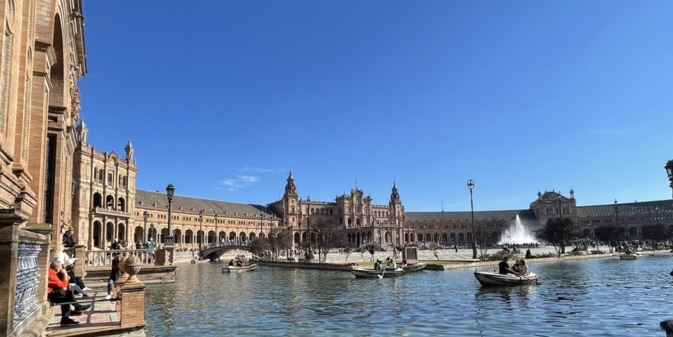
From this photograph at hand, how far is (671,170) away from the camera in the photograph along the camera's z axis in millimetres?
14539

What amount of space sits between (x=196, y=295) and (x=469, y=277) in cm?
1846

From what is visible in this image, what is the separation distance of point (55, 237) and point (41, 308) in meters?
9.56

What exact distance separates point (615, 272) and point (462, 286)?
1602 centimetres

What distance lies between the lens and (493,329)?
1462 centimetres

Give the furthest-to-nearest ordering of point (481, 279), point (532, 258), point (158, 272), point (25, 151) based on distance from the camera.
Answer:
point (532, 258)
point (158, 272)
point (481, 279)
point (25, 151)

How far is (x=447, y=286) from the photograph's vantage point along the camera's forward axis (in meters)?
27.5

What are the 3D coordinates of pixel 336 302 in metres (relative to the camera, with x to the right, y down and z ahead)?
(0.01, 6.18, 21.86)

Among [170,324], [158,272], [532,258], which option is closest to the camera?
[170,324]

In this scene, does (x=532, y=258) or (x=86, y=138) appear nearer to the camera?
(x=532, y=258)

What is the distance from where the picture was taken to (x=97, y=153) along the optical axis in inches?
2933

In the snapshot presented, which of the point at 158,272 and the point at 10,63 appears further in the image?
the point at 158,272

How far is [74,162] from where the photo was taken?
68.4 m

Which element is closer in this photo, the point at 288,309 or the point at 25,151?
the point at 25,151

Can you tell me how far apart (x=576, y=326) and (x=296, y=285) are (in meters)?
19.5

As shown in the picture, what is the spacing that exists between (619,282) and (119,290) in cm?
2720

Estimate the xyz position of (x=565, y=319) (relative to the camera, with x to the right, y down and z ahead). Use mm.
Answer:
(7818, 5151, 16172)

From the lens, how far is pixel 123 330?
423 inches

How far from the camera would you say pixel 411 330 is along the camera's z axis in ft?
48.1

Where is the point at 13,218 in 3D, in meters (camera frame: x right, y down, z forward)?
(-3.96, 0.61, 5.80)

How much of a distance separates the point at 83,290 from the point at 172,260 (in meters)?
20.7

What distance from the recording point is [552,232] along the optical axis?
6962 cm

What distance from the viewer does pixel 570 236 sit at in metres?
78.4
